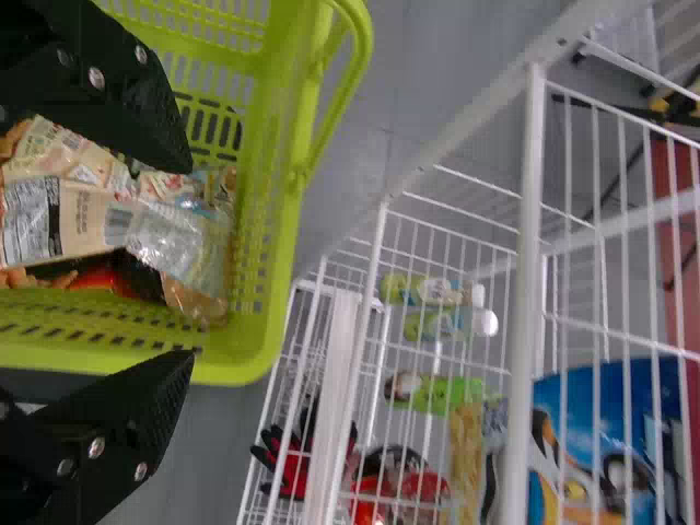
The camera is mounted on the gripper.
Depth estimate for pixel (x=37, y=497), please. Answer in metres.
about 0.095 m
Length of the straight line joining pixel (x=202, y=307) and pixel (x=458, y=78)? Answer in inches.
about 55.0 in
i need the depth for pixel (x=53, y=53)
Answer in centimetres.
about 9.3 cm
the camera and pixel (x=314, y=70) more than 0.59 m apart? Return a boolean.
false
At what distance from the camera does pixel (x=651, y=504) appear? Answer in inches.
about 12.8 in
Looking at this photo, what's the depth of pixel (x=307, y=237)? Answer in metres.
about 1.219 m
